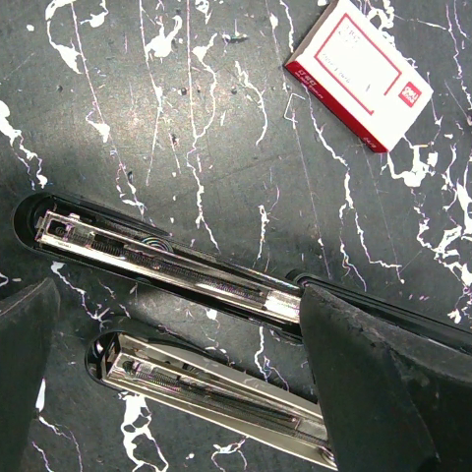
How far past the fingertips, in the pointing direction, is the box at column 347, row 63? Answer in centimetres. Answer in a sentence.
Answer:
Moving straight along its axis, the tool tip reaches the level of the box at column 347, row 63 after 11.1 centimetres.
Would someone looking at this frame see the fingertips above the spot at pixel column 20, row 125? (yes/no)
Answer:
No.
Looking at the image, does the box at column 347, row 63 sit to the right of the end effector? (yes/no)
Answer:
yes
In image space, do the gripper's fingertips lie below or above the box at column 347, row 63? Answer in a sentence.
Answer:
The gripper's fingertips appear below the box at column 347, row 63 in the frame.
